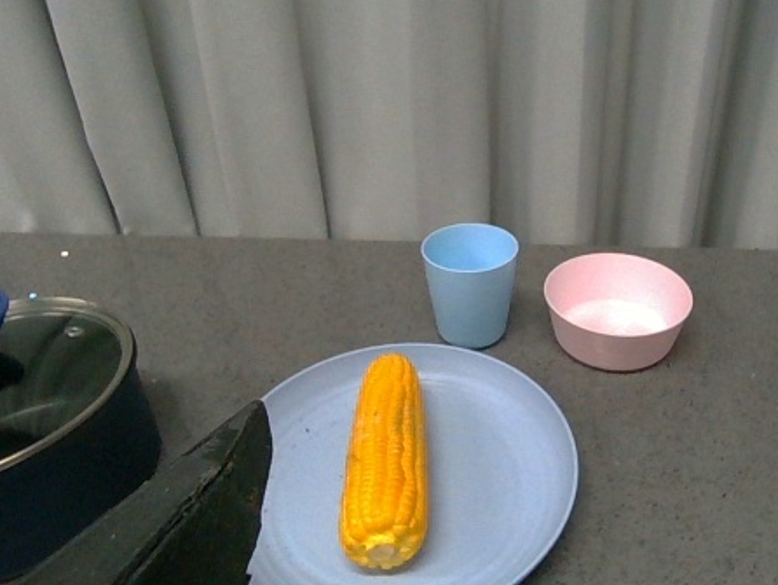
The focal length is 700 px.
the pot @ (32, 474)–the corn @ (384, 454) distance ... 19 centimeters.
